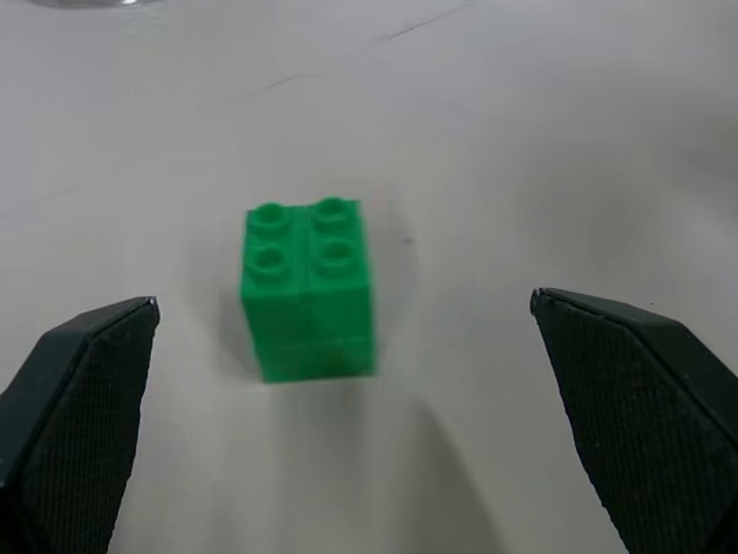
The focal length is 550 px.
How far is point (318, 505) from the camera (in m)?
0.13
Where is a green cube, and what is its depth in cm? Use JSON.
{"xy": [306, 290], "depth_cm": 12.6}
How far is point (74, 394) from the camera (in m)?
0.07
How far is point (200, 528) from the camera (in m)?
0.12
